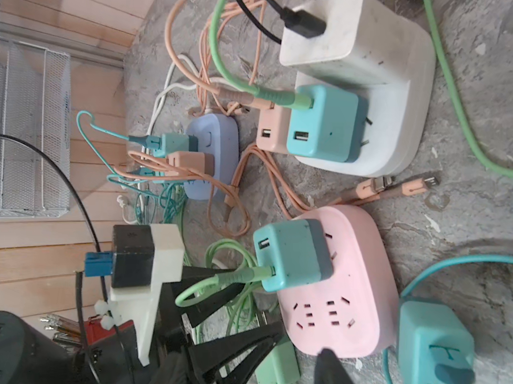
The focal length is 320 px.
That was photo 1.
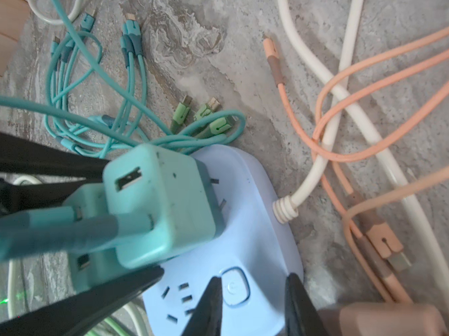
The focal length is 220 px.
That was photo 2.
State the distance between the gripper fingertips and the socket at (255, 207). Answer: 0.033 metres
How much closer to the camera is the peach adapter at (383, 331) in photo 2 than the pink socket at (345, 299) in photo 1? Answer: 0.135 metres
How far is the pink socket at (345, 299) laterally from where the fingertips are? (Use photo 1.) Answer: 0.072 metres right
